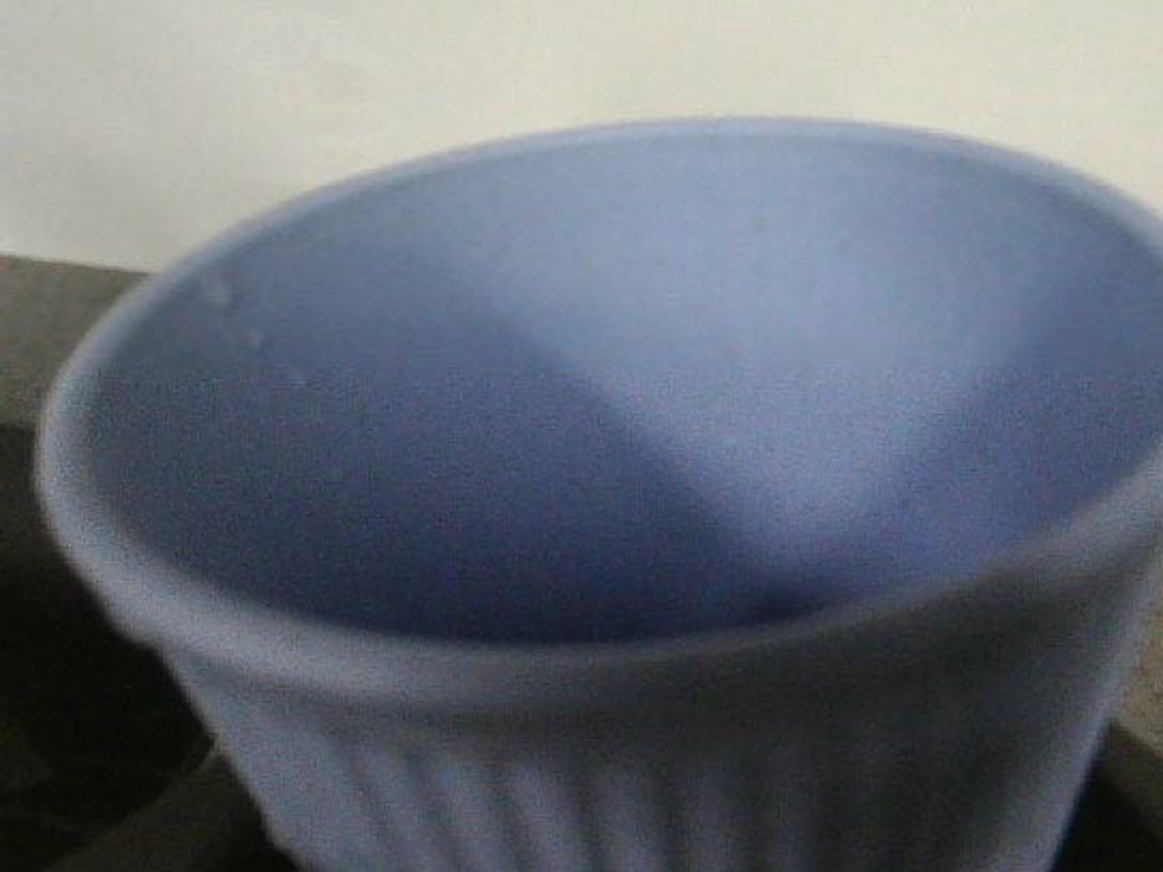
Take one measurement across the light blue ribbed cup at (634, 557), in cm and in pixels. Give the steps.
True size ≈ 6.7 cm
Opposite edges: (67, 557), (1157, 557)
Size in pixels = 1157 − 67 = 1090 px
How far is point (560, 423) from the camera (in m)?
0.121
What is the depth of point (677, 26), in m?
0.337
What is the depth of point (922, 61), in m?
0.331
